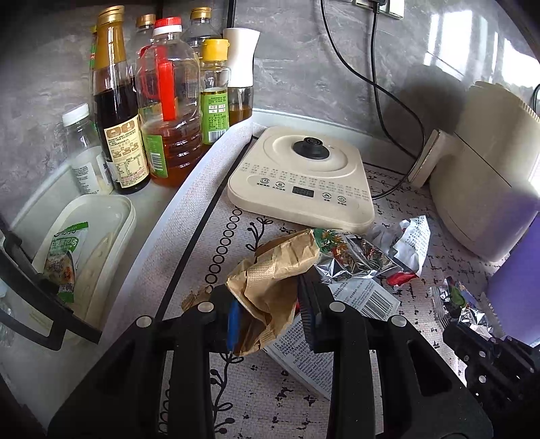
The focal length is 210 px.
### I need to know: is pixel (369, 129) nearer the camera than pixel (359, 181) is? Write 1 for yes and 0 for no.
0

### I need to know: is pixel (386, 99) nearer the camera than pixel (142, 102) is? Write 1 for yes and 0 for no.
0

### I need to know: is pixel (333, 205) nearer the camera than pixel (269, 78) is? Write 1 for yes and 0 for no.
1

### How far from the camera would you say pixel (143, 228) is in inches? Tell me briefly.
8 inches, roughly.

### From pixel (142, 102), how far is pixel (359, 181) in inches? Tell me briefly.
roughly 11 inches

### Distance, pixel (143, 228) to pixel (369, 129) in inches? Answer in a sentence.
They're about 16 inches apart.

### Now find how far pixel (386, 99) is from pixel (333, 205). Use inches. Tell me briefly.
Roughly 10 inches in a straight line.

